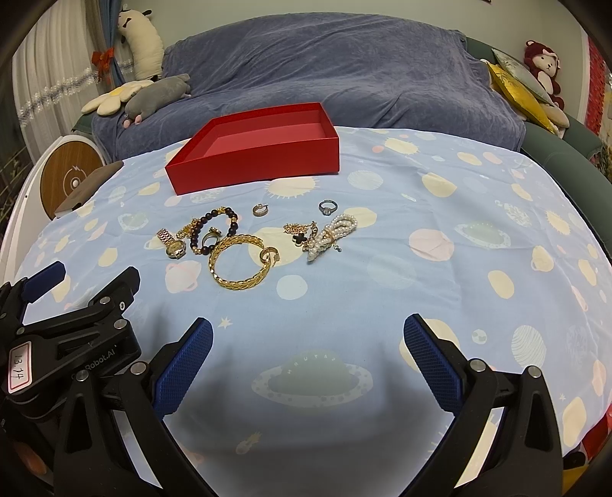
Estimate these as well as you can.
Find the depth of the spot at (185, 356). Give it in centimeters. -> 7.9cm.
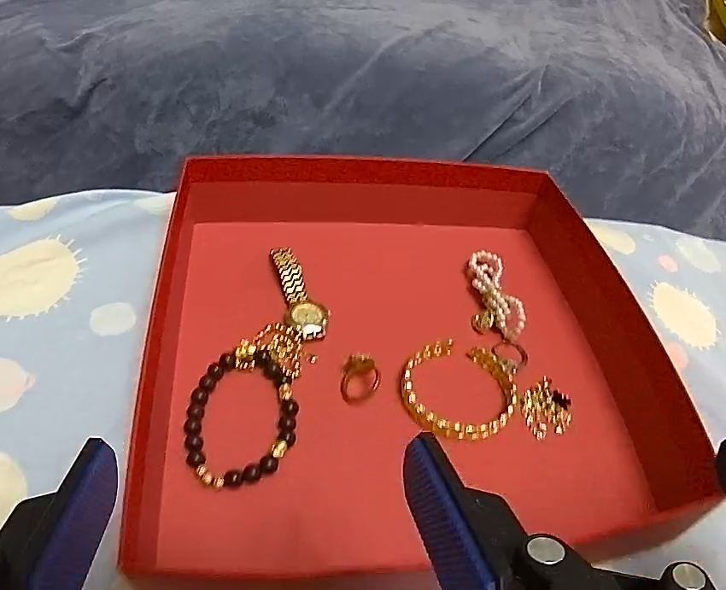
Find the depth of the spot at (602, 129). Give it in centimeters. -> 80.7cm.
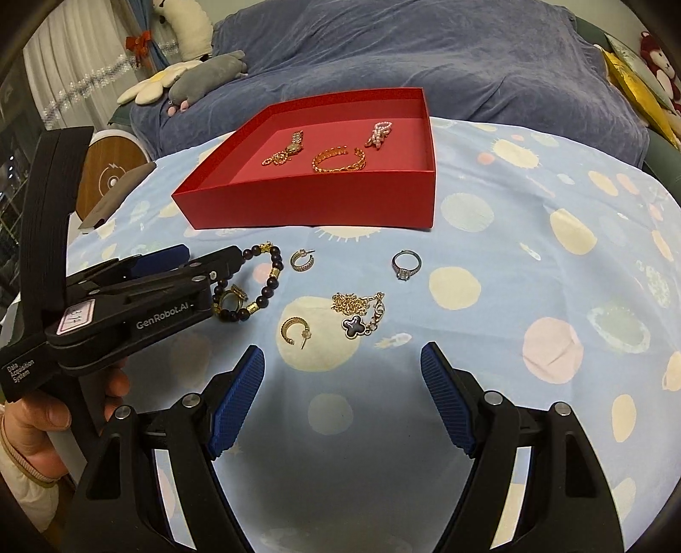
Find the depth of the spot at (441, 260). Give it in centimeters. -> 17.3cm.
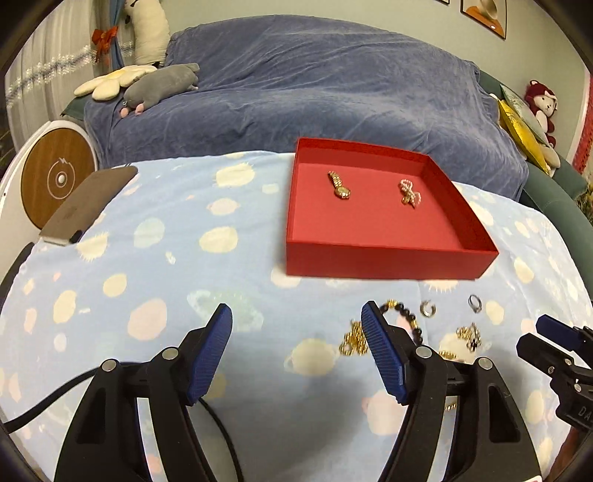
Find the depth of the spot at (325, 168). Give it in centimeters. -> 37.1cm.
